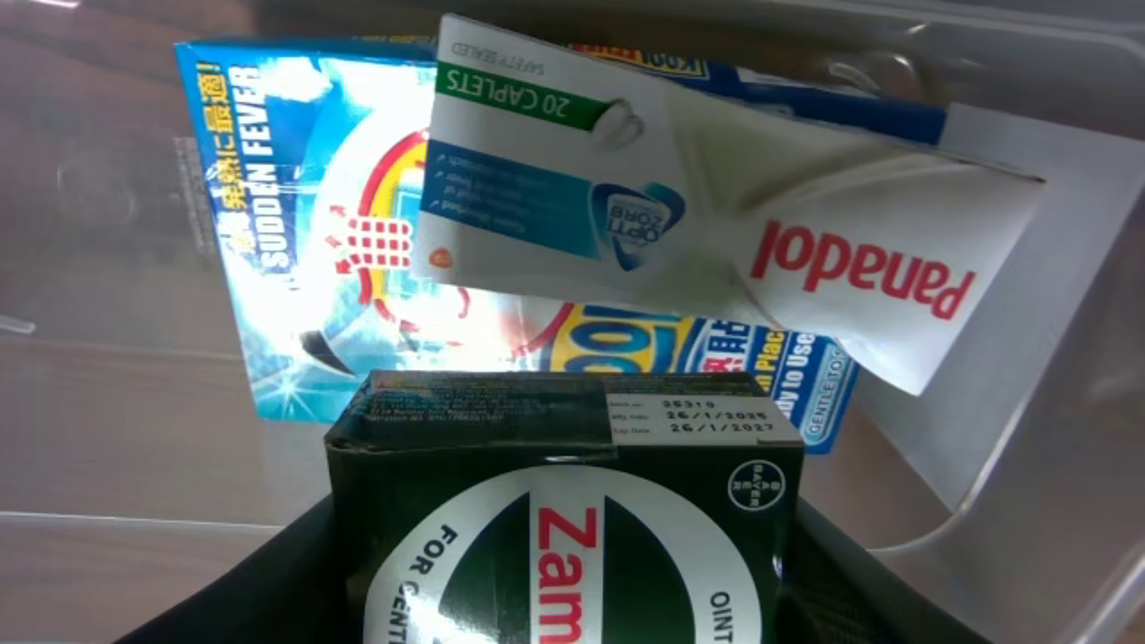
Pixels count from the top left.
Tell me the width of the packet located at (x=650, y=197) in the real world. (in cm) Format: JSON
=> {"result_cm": 4.2}
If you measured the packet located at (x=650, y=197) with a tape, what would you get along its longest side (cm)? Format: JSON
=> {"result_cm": 11.6}
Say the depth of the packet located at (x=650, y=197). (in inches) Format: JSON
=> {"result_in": 4.4}
